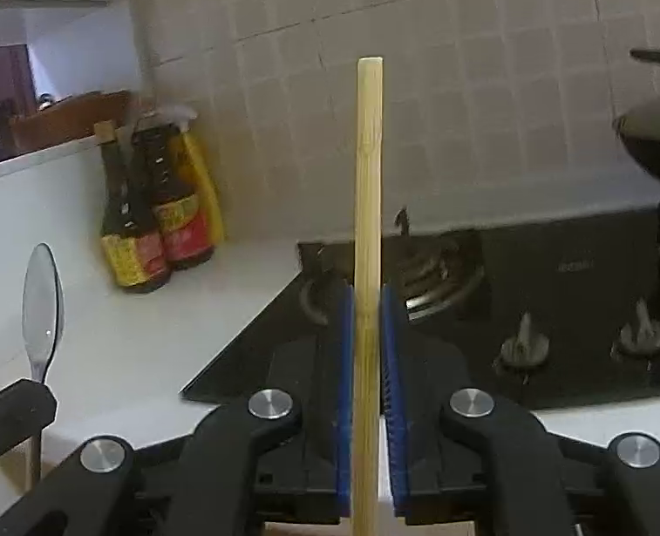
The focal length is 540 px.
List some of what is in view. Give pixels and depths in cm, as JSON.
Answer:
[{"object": "single bamboo chopstick", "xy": [368, 214], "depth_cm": 13.3}, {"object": "stove", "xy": [588, 301], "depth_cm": 48.1}]

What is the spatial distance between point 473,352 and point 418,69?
50.0 centimetres

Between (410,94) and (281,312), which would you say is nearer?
(281,312)

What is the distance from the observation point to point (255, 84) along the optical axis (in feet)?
2.91

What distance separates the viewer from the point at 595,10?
65.1 centimetres

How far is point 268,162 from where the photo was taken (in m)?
0.94

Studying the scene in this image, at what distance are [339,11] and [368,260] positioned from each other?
2.538 feet

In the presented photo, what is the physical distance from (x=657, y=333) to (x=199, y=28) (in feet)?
2.84

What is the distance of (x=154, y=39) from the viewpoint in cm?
92.3

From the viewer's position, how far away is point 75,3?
0.80 m

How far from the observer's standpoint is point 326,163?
90.1 centimetres

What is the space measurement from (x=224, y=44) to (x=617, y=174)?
701mm

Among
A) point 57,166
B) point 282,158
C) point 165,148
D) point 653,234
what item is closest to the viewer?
point 653,234

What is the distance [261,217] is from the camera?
38.93 inches

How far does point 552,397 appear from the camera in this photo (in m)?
0.37

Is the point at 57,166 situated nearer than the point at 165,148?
Yes

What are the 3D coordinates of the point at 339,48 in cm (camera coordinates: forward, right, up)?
(81.2, 1.3, 35.2)

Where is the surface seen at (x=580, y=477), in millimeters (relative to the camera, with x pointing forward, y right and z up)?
(73, 38, -34)
